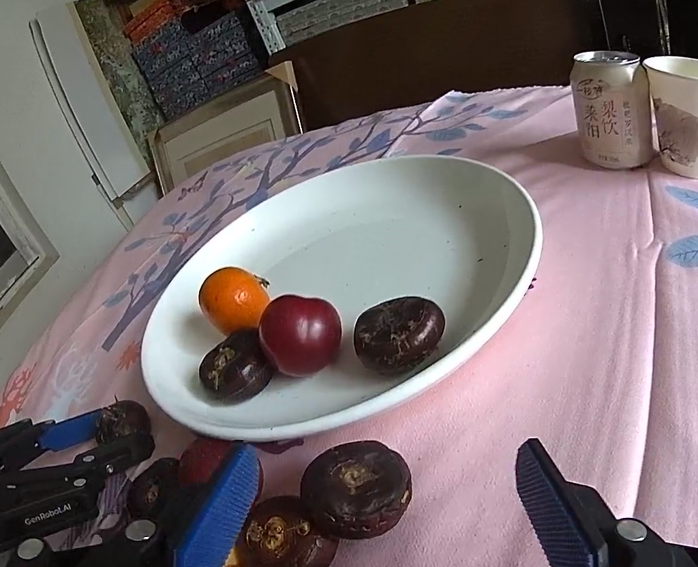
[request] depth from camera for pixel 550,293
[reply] 20.2 centimeters
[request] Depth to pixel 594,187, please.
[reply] 26.3 centimeters
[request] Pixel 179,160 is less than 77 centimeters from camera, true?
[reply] no
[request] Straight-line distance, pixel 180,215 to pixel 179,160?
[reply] 96.3 centimeters
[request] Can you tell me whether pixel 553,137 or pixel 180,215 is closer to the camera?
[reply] pixel 553,137
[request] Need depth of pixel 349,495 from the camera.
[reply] 13.3 centimeters
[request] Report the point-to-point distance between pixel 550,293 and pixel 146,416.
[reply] 24.2 centimeters
